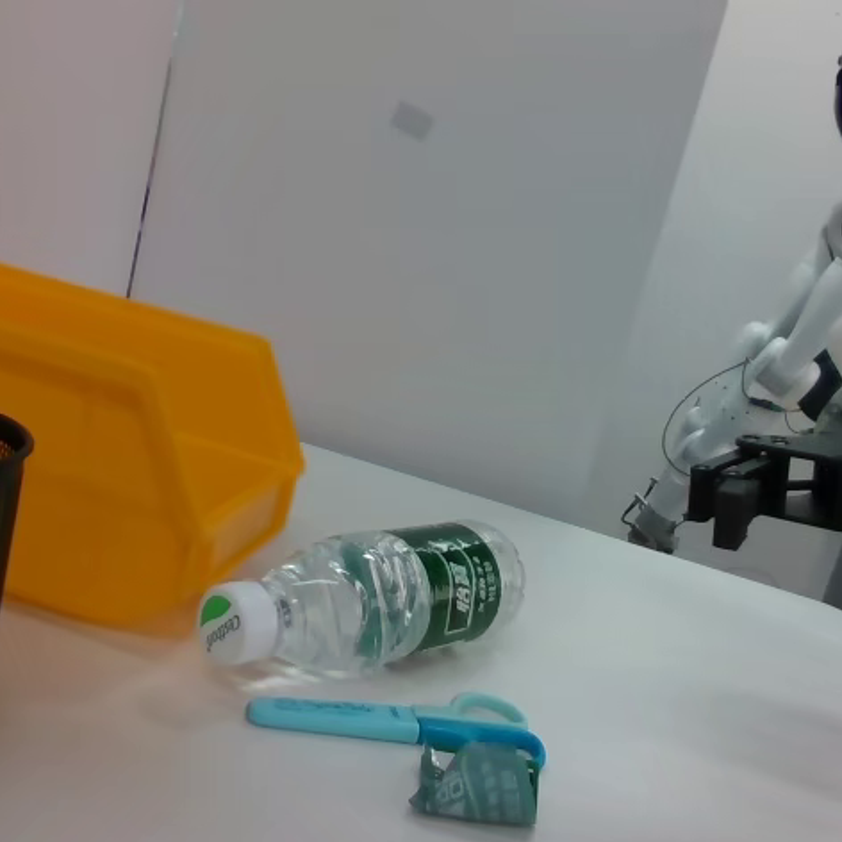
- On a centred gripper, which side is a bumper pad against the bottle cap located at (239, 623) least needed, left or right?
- right
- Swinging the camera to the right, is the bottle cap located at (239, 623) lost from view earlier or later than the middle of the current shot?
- earlier
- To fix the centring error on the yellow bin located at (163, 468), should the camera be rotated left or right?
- left
